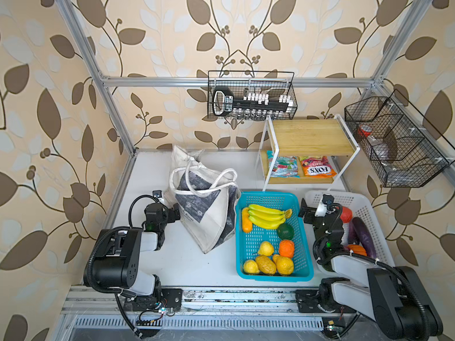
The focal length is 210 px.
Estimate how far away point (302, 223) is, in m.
0.83
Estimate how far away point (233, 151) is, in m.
1.26
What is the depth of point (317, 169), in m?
0.91
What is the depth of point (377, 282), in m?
0.45
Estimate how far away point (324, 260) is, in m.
0.66
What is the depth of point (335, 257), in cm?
62.9
